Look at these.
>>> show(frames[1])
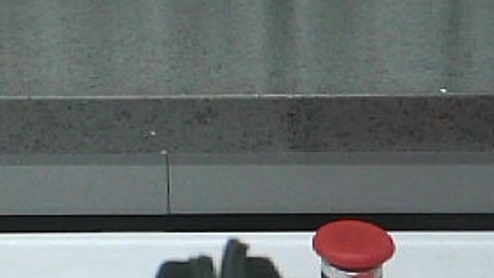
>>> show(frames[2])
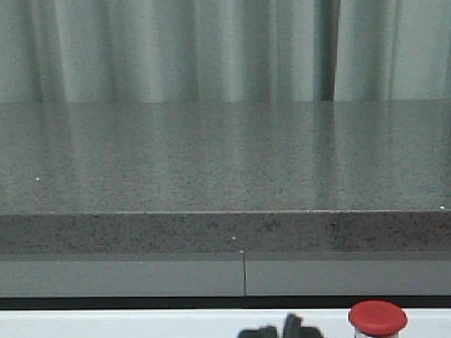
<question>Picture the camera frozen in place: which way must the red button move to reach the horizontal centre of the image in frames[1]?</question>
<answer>left</answer>
